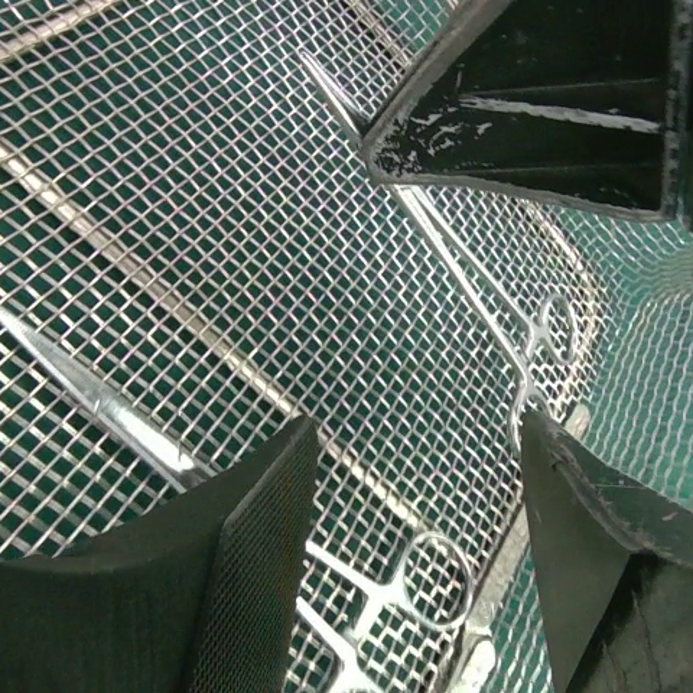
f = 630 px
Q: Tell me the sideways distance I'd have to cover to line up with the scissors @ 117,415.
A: Left: 7.6 centimetres.
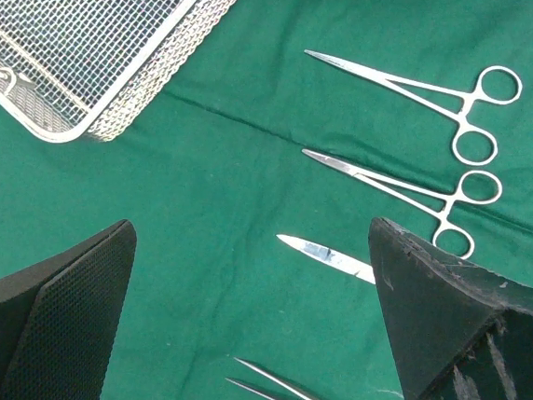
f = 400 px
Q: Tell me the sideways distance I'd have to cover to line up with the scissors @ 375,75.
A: Right: 9.3 centimetres.
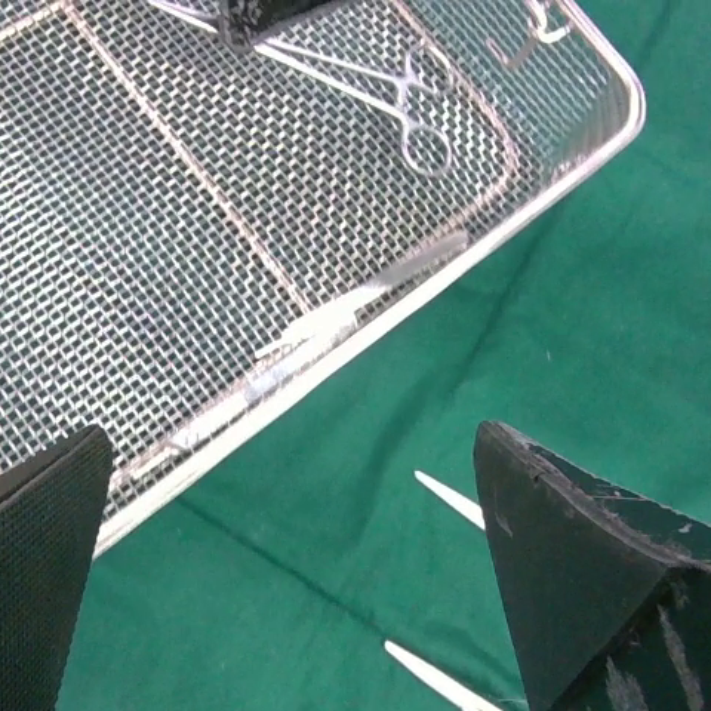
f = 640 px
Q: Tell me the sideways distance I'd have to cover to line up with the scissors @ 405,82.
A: Right: 6.0 centimetres.
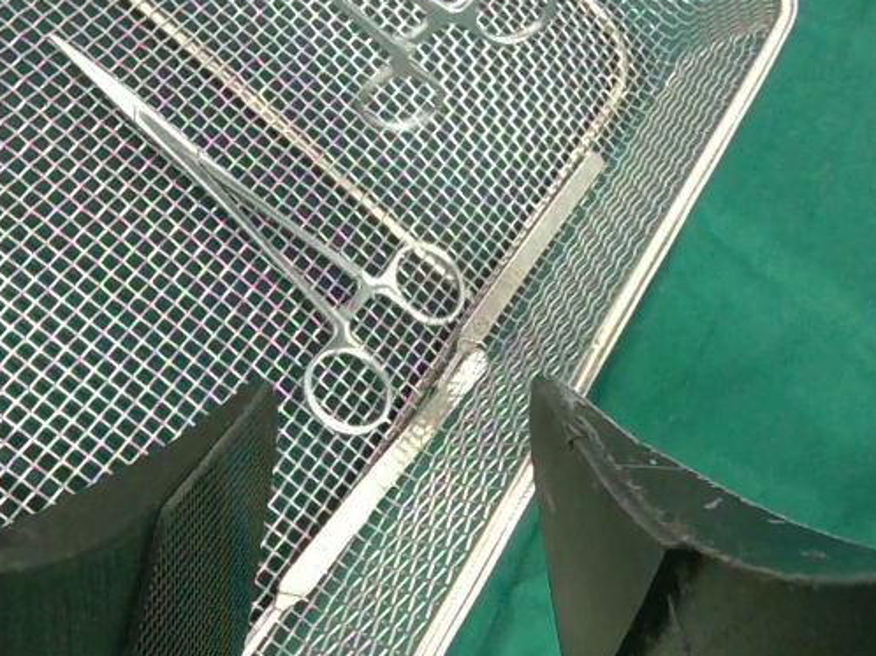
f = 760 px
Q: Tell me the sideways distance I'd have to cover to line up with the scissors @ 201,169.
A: Left: 6.7 centimetres.
